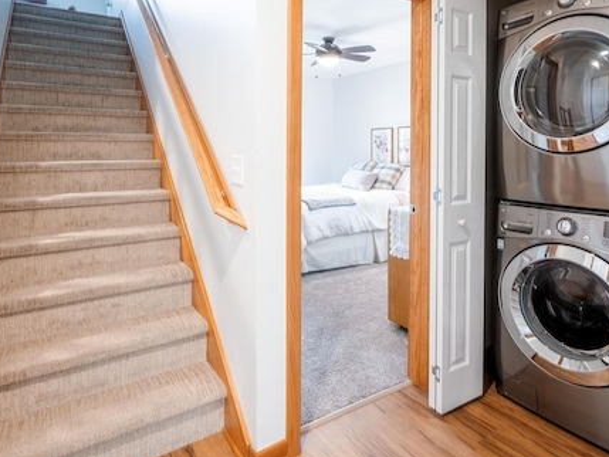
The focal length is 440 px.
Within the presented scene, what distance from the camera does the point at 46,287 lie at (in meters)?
2.01

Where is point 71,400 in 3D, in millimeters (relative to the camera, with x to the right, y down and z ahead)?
(-940, 697, 1770)

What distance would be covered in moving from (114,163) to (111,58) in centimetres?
154

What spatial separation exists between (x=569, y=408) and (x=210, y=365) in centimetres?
157

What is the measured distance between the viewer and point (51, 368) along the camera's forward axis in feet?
5.61

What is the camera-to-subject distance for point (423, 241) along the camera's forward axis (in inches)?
85.1

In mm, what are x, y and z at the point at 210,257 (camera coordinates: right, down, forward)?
(-441, 138, 2065)

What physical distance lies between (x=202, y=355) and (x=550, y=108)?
6.30ft

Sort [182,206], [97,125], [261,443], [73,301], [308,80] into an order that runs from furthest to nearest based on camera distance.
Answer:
[308,80] → [97,125] → [182,206] → [73,301] → [261,443]

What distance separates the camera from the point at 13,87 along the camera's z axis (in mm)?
2969

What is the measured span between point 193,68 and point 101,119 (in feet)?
3.69

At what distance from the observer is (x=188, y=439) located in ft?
5.97

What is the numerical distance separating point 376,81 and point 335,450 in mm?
6230

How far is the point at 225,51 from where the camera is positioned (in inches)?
72.2

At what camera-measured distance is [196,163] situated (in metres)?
2.03

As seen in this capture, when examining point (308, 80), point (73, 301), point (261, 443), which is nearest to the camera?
point (261, 443)

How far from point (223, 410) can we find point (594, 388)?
1.52 meters

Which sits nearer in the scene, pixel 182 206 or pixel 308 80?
pixel 182 206

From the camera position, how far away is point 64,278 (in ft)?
6.98

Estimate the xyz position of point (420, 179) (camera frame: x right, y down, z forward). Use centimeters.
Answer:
(57, -24, 216)

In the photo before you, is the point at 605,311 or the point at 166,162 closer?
the point at 605,311

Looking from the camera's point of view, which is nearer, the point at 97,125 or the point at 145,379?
the point at 145,379

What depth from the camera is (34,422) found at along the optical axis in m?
1.63
